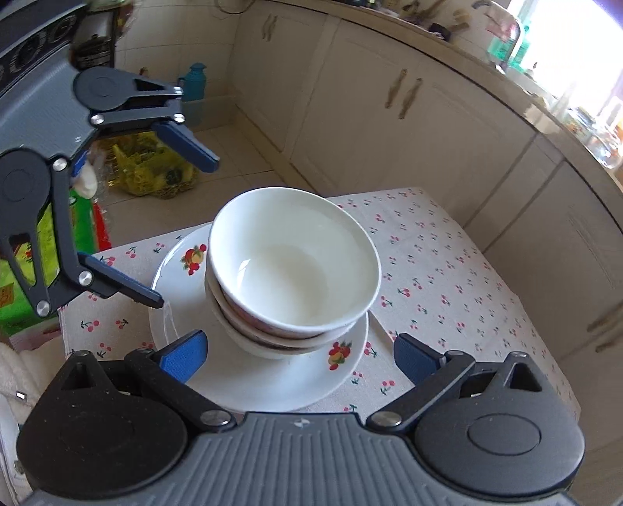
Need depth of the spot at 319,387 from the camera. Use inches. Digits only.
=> 8.3
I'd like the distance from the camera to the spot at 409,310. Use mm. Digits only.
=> 322
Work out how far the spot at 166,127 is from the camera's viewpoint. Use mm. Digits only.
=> 173
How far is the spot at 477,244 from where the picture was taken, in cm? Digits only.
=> 65.2
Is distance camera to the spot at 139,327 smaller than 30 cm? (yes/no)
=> Yes.
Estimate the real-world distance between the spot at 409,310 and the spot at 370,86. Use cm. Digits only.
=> 75.8
